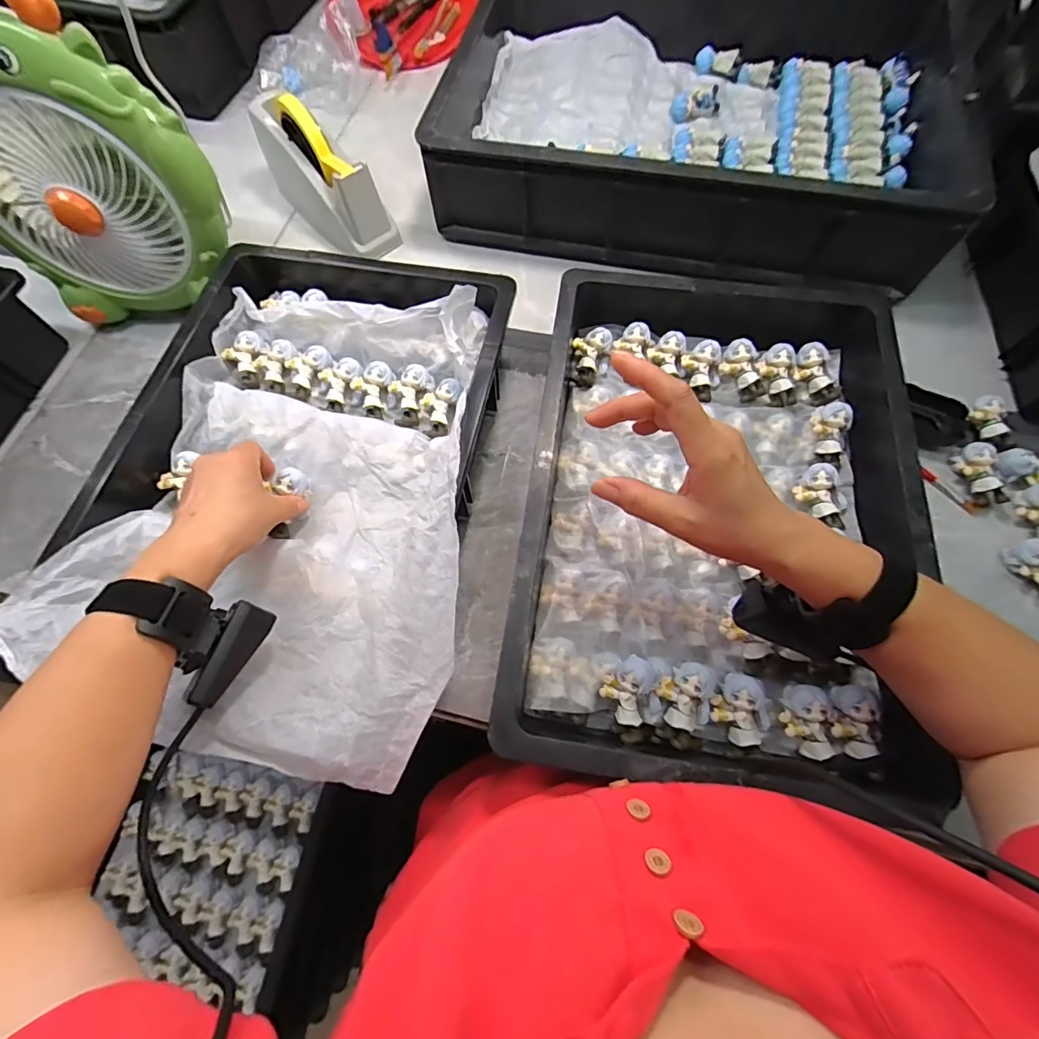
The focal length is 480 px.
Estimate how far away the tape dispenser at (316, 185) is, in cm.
60.1
